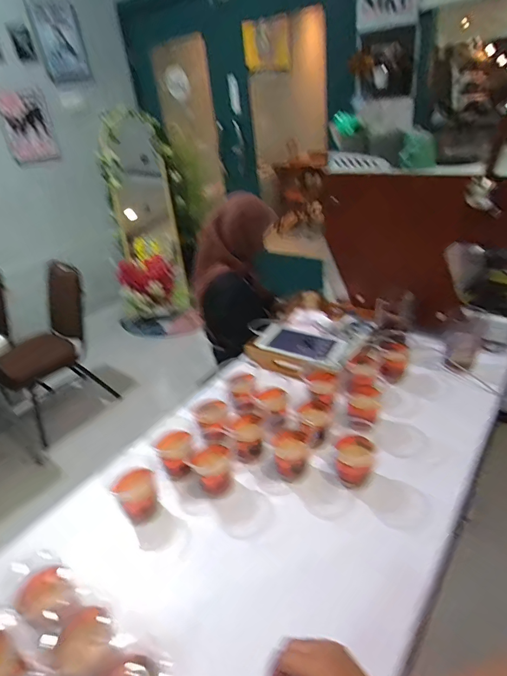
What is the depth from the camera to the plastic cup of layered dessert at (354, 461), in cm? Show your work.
Edge pixels: (354, 433), (354, 488)
Actual span parallel to the image plane ≈ 9.8 cm
Span in the image = 488 - 433 = 55 px
Focal length ≈ 400 px
Distance from the camera = focal length * actual span / span in the image = 400 * 9.8 / 55 = 71.3 cm
